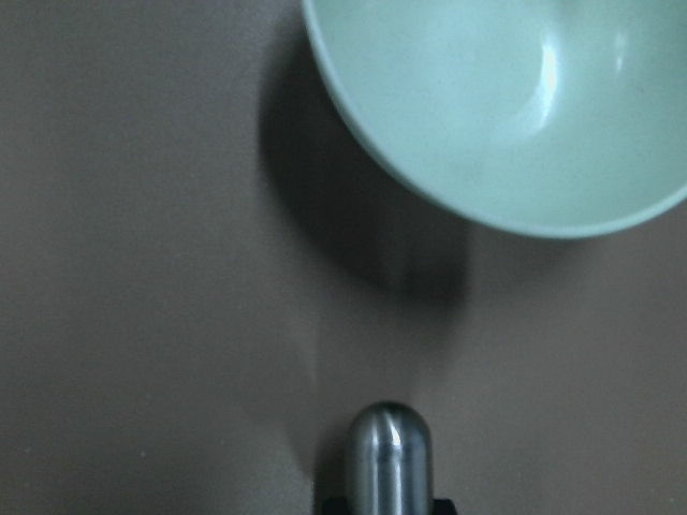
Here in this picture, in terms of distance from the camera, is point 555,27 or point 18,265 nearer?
point 18,265

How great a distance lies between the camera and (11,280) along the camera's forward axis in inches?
6.08

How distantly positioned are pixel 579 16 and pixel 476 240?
0.086 metres

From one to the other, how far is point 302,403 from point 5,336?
96mm

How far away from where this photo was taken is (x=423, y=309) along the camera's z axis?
0.178 meters

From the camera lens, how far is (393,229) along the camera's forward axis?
0.577 feet

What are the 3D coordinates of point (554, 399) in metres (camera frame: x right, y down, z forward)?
(0.080, 0.055, 0.189)

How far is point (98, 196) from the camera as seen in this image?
0.520 feet

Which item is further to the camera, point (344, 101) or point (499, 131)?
point (499, 131)

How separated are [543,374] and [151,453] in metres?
0.142

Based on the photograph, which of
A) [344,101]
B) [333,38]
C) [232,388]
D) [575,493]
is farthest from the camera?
[575,493]

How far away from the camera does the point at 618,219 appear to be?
0.128 m

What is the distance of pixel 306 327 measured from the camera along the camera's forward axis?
0.171m

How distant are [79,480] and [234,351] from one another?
0.207 feet

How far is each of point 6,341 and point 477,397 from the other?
6.25 inches

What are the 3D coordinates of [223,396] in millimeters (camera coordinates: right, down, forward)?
(-40, 47, 166)

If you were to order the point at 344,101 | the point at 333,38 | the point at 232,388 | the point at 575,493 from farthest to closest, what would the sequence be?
the point at 575,493
the point at 232,388
the point at 333,38
the point at 344,101

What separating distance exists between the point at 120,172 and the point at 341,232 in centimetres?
7.5

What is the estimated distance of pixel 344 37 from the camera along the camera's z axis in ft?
0.511

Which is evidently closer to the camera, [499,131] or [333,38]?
[333,38]

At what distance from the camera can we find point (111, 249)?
6.28 inches

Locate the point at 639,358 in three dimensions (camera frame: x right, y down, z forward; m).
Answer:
(0.116, 0.041, 0.195)

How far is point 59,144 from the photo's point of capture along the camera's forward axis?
156 millimetres
